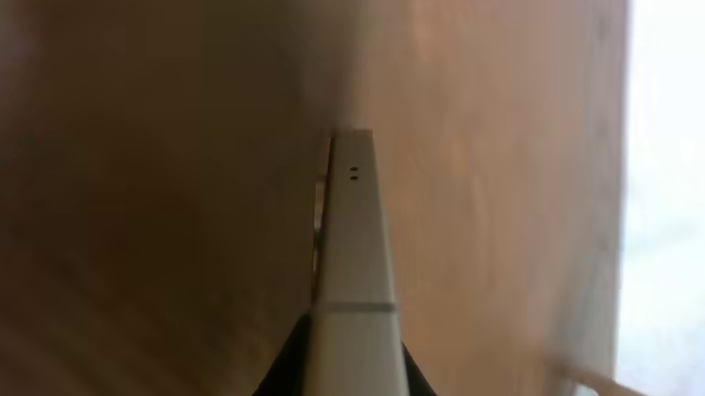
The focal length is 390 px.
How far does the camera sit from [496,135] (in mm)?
249

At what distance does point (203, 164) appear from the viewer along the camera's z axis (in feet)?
0.39

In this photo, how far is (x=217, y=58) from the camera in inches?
4.52

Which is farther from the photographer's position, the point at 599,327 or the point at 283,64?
the point at 599,327

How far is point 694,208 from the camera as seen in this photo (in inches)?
20.68

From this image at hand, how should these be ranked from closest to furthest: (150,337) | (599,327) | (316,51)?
1. (150,337)
2. (316,51)
3. (599,327)

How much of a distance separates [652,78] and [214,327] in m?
0.54

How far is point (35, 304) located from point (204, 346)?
0.171 feet

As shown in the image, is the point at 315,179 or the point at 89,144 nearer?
the point at 89,144

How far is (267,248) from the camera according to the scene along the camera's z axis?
142mm

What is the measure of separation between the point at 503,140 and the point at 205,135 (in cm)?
20.3

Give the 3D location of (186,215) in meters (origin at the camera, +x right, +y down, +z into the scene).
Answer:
(-0.051, 0.005, 0.118)

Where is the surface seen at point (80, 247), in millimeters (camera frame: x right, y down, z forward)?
(-71, 13, 100)

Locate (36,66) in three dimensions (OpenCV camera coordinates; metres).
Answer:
(-0.071, -0.030, 0.087)

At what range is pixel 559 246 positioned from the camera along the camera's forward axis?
40.2 centimetres

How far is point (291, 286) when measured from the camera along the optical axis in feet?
0.50

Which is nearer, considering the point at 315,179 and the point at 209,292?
the point at 209,292

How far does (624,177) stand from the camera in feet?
1.81

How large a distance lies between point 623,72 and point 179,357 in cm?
51.8

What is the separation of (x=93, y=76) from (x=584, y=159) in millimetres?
432

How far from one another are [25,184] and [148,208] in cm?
2.8

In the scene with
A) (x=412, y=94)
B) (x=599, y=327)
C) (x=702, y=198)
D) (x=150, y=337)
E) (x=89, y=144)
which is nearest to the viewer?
(x=89, y=144)

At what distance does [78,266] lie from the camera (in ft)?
0.33
